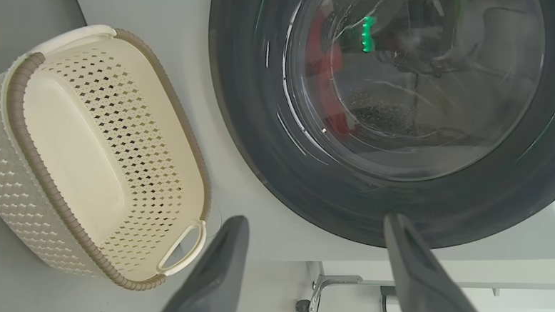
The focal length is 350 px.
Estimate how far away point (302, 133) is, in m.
0.46
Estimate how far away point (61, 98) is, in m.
0.42
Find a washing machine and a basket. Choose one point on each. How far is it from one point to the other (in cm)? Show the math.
Washing machine: at (457, 69), depth ≈ 41.4 cm
Basket: at (70, 136), depth ≈ 43.3 cm
Difference in the image plane ≈ 48.3 cm
Depth difference = 43.3 - 41.4 = 1.9 cm
Straight-line distance = √(difference in the image plane² + depth difference²) = √(48.3² + 1.9²) = 48.3 cm
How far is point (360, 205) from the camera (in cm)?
46.7
